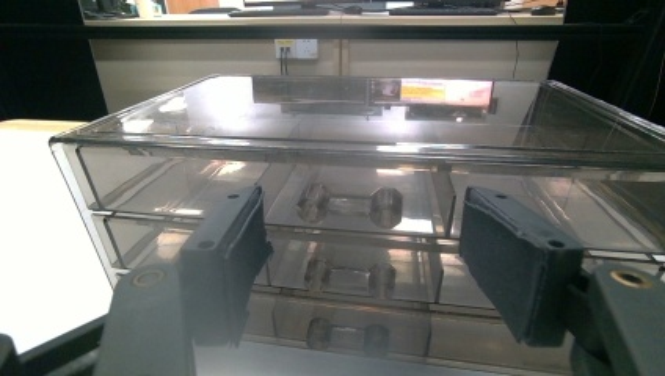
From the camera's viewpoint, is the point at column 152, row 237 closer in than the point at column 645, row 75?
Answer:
yes
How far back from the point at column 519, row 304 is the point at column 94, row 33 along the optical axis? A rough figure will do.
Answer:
103 centimetres
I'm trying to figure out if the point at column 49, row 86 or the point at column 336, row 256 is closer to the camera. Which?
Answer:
the point at column 336, row 256
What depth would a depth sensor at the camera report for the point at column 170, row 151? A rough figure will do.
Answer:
12 centimetres
